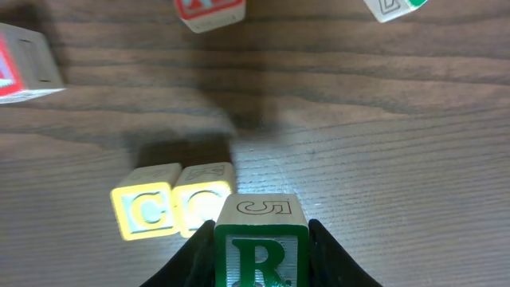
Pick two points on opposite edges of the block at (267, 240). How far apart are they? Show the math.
Real size ≈ 2.8 cm
Opposite edges: (214, 240), (307, 240)
Apparent size = 307 − 214 = 93 px
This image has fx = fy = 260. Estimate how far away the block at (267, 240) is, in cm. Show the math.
Depth = focal length × real size / apparent size = 260 × 2.8 / 93 = 7.8 cm
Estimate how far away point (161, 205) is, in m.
0.131
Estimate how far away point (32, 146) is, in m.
0.150
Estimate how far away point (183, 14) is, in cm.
11.2
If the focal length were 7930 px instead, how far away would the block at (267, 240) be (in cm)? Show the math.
Depth = focal length × real size / apparent size = 7930 × 2.8 / 93 = 238.8 cm
